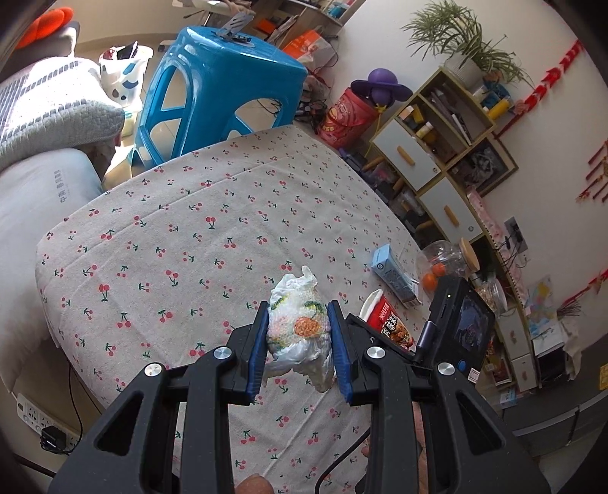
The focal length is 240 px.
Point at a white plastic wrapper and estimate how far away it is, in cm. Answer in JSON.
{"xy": [298, 338], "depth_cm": 9.3}
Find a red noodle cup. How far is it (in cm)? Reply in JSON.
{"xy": [380, 316], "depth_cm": 28.1}
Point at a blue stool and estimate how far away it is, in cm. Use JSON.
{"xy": [224, 74], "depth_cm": 32.0}
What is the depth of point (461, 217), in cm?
100.9
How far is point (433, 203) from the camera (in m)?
1.077
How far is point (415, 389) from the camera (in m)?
0.062
